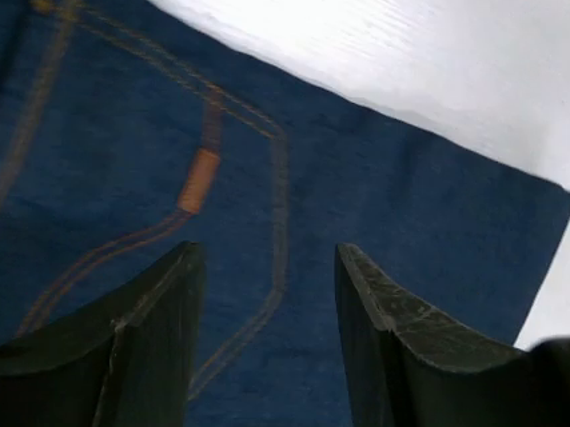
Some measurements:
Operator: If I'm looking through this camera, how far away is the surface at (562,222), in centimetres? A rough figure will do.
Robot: 36
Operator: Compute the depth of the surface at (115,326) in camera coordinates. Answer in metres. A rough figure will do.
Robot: 0.09
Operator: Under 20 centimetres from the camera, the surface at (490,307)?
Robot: No.
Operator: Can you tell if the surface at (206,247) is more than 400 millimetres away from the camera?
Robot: No.
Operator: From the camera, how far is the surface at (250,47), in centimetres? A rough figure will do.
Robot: 25
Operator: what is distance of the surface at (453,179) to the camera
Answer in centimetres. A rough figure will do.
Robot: 31
